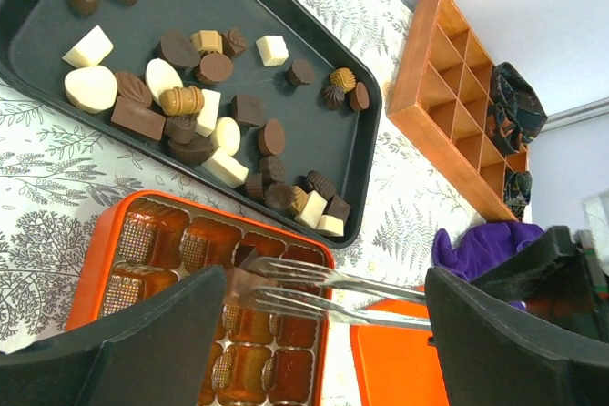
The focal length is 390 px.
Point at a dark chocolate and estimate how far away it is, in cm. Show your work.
Pixel: (270, 138)
Endpoints: (271, 120), (271, 155)
Span in pixels = 155 - 120 = 35 px
Real span ≈ 3.5 cm
Distance = focal length · real span / span in pixels = 390 · 3.5 / 35 = 39.0 cm
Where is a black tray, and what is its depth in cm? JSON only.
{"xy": [29, 29], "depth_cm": 26.6}
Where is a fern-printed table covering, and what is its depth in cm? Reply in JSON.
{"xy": [37, 172], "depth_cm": 25.8}
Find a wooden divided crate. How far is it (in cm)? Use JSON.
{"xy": [440, 100], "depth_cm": 60.0}
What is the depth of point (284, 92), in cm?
41.7
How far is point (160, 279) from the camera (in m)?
0.295
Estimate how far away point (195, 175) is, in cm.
30.8
